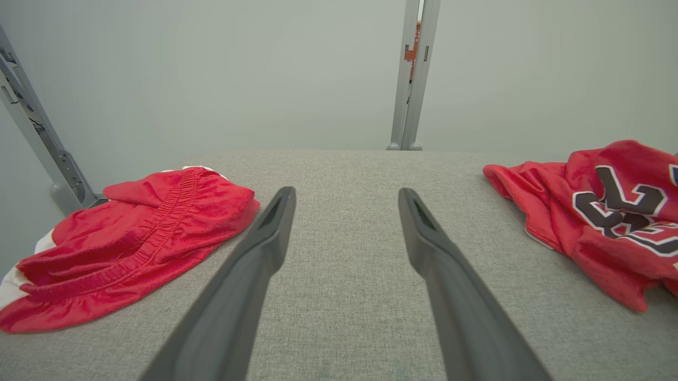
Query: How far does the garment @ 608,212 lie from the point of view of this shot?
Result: 22.2 cm
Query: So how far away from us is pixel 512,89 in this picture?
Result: 67.3 cm
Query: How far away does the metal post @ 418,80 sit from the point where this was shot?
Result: 66.0 cm
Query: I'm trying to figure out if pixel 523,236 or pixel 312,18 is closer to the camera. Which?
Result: pixel 523,236
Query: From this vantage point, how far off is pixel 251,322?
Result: 6.7 cm
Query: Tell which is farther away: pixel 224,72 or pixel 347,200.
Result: pixel 224,72
